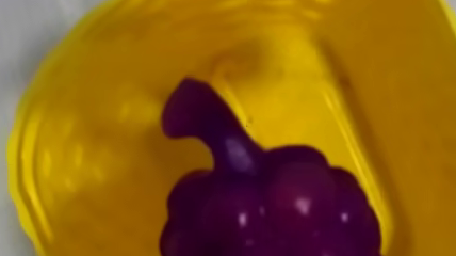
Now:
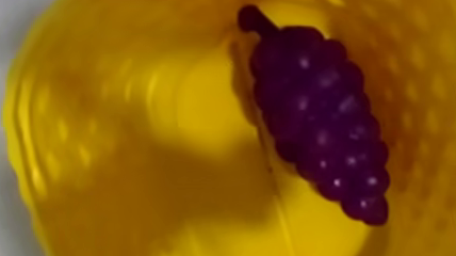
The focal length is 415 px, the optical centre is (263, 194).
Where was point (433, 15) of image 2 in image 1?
[409, 15]
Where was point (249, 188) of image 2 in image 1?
hidden
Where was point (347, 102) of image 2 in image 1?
moved
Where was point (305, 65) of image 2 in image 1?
moved
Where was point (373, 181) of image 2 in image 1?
moved
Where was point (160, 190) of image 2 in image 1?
hidden
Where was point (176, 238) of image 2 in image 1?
out of view
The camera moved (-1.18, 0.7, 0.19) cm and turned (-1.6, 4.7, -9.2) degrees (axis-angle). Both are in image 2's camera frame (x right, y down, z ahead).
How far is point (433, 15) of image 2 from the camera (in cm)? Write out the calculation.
In image 1: (409, 15)
Lens distortion: too large to triangulate
Estimated depth ≈ 14.4 cm
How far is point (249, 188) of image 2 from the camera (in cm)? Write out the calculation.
In image 1: hidden, so can't triangulate
Estimated depth ≈ 26.3 cm
